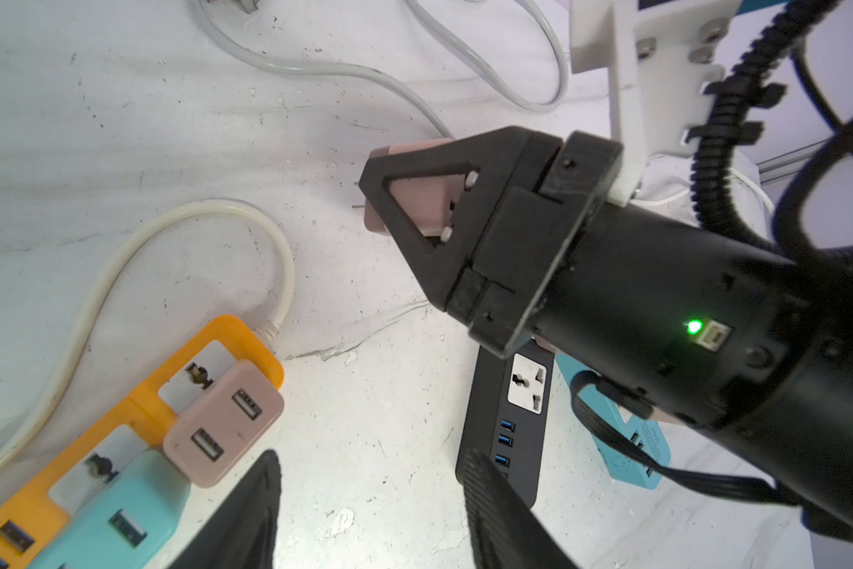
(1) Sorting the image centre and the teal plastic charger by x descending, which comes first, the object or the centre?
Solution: the centre
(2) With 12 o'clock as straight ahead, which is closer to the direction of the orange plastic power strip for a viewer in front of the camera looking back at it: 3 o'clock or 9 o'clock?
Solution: 3 o'clock
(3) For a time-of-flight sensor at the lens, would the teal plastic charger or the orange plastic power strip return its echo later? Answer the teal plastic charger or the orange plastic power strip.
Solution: the orange plastic power strip
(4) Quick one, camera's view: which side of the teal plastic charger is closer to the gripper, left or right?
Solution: right
